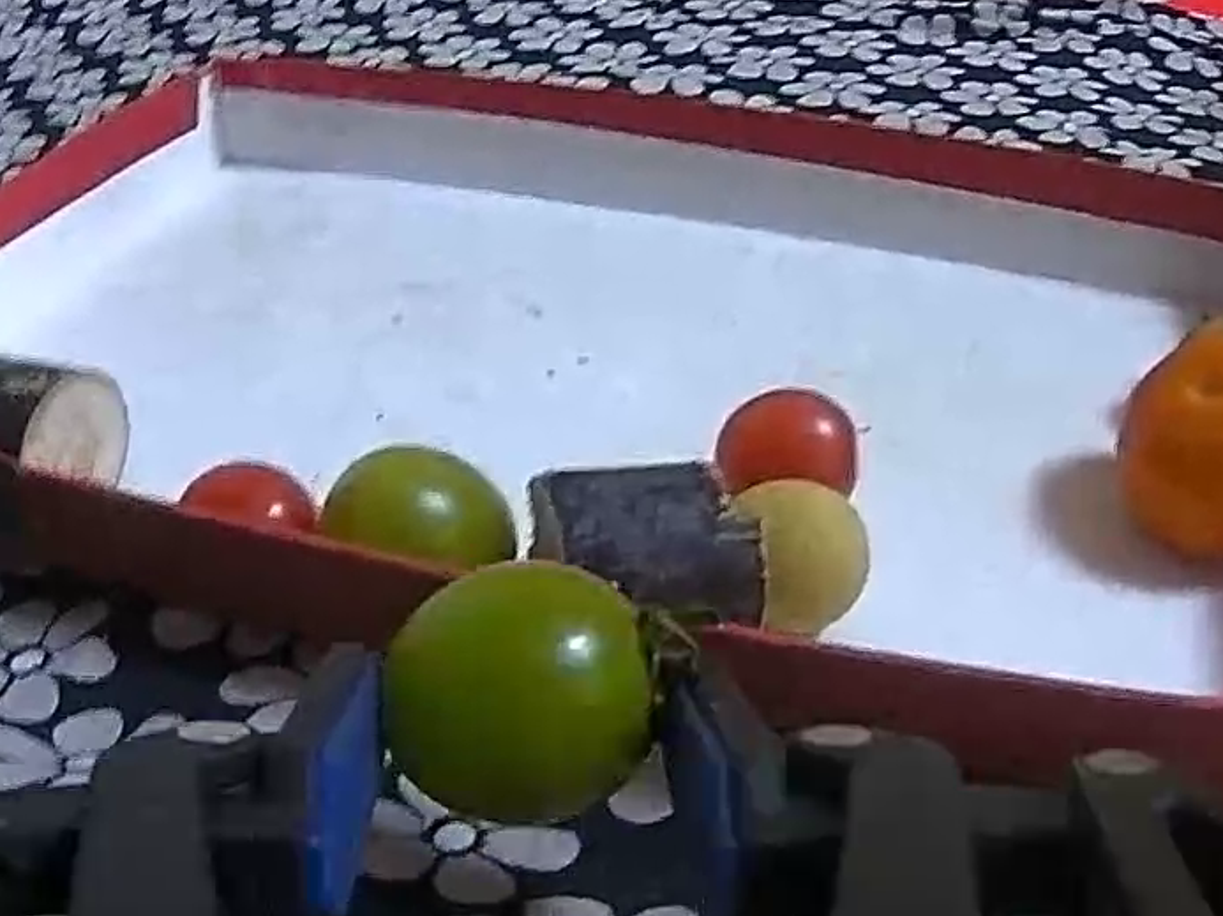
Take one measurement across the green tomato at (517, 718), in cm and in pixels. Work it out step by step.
Real size ~ 2.8 cm
Endpoints: (517, 562), (517, 821)
Apparent size = 821 - 562 = 259 px
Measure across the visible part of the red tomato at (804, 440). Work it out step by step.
Real size ~ 2.6 cm
Endpoints: (719, 440), (856, 440)
Apparent size = 856 - 719 = 137 px
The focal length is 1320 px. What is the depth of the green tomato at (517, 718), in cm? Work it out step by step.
Depth = focal length * real size / apparent size = 1320 * 2.8 / 259 = 14.3 cm
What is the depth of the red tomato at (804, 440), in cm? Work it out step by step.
Depth = focal length * real size / apparent size = 1320 * 2.6 / 137 = 25.1 cm
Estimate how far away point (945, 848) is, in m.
0.078
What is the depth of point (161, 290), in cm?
34.5
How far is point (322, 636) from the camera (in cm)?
22.2
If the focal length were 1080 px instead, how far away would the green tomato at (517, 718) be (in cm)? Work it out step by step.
Depth = focal length * real size / apparent size = 1080 * 2.8 / 259 = 11.7 cm
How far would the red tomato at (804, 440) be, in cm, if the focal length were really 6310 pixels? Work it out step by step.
Depth = focal length * real size / apparent size = 6310 * 2.6 / 137 = 119.8 cm
